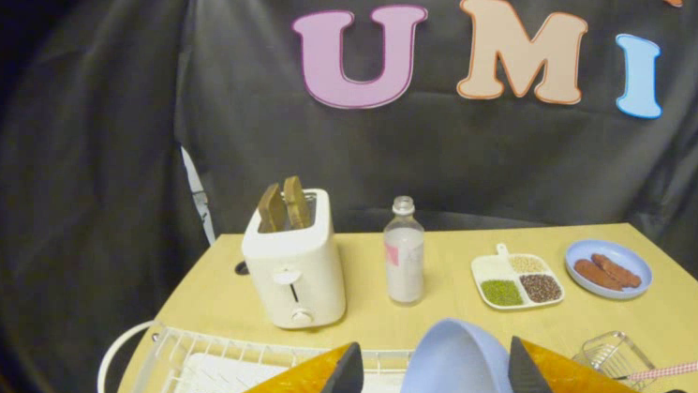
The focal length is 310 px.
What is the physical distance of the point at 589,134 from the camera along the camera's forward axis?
2.185 ft

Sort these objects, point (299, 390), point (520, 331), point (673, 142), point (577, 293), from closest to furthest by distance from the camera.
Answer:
point (299, 390)
point (520, 331)
point (577, 293)
point (673, 142)

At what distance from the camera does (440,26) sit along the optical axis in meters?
0.636

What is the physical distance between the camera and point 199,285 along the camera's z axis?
1.854 feet

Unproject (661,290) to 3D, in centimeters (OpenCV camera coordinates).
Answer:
(61.9, 20.9, 34.7)

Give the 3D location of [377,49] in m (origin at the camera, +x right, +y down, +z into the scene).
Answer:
(0.039, -0.417, 0.681)

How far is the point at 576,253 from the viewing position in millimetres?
514

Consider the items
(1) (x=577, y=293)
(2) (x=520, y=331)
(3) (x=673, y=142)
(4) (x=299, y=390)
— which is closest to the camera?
(4) (x=299, y=390)

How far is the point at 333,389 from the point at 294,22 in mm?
818

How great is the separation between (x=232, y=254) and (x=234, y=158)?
31.0cm

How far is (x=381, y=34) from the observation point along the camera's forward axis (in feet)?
2.176

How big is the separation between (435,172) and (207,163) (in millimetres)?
653

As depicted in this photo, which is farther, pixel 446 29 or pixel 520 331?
pixel 446 29

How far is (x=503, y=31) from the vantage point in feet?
2.008

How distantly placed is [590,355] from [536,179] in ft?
2.035

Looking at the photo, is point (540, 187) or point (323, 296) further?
point (540, 187)

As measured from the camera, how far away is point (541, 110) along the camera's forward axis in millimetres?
682

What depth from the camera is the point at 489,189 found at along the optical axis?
0.803 meters

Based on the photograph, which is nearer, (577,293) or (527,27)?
(577,293)

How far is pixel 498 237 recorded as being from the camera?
0.646 m

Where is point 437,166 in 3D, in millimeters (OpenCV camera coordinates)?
(233, -96, 802)

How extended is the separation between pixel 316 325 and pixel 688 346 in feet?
2.137

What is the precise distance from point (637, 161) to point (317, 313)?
0.981 meters
